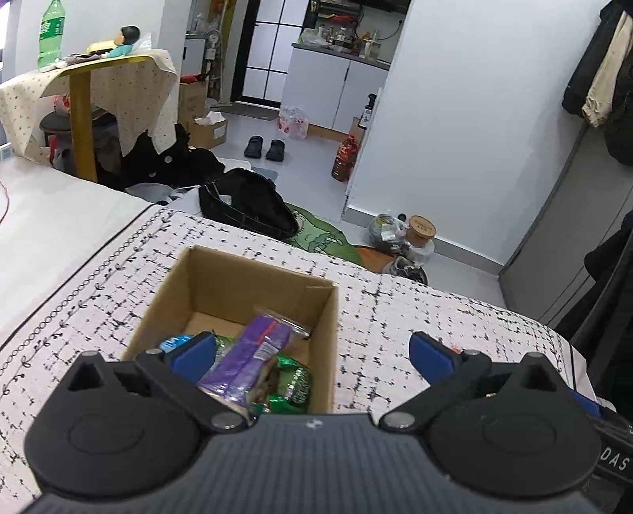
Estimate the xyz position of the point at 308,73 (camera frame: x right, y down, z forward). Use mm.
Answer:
(-36, -1554, 2039)

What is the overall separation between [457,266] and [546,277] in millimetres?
489

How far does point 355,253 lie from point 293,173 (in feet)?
2.45

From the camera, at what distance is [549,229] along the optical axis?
3.404ft

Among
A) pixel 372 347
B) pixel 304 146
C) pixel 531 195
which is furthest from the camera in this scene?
pixel 304 146

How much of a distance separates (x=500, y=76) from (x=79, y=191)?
1441 millimetres

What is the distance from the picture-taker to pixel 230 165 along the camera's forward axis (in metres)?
1.58

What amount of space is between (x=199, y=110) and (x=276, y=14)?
154.4 cm

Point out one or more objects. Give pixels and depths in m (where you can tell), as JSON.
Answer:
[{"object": "purple packet", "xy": [245, 367], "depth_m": 0.231}, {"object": "green mat", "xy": [325, 239], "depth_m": 1.272}, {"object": "open cardboard box", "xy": [222, 276], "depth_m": 0.290}, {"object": "green bottle", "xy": [52, 33]}]

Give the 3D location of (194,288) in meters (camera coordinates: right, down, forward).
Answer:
(-0.129, 0.027, 0.301)

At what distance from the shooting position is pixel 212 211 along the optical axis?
95.9cm

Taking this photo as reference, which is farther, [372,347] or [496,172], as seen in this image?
[496,172]

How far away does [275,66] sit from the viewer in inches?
97.01

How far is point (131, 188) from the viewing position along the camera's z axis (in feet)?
3.67

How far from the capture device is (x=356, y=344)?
349 millimetres

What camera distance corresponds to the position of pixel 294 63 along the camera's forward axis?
2000 millimetres

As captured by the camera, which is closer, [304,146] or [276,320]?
[276,320]

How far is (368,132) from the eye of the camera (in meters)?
1.23
